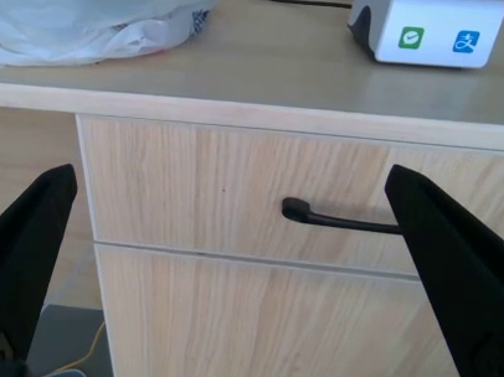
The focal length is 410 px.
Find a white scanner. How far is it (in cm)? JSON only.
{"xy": [428, 19], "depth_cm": 32.0}
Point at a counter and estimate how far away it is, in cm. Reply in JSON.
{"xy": [217, 87], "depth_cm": 29.1}
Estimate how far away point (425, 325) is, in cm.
41.3
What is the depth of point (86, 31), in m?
0.289
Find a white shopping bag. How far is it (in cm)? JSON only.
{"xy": [42, 19], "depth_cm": 28.1}
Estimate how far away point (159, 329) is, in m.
0.458
